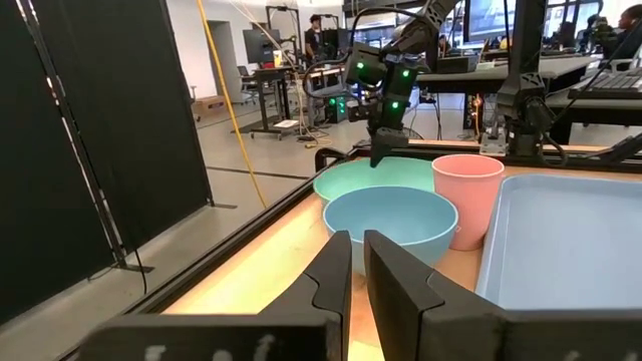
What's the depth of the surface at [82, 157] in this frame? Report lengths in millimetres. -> The depth is 1794 millimetres.
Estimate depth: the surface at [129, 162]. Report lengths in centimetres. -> About 202.8 centimetres from the camera.
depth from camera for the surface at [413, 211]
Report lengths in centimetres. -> That's 41.0 centimetres.
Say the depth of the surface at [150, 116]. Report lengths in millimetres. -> Estimated at 2122 millimetres.
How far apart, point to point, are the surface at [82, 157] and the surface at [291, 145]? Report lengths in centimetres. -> About 235.7 centimetres, straight-line.
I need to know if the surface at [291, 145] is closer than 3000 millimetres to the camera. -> no
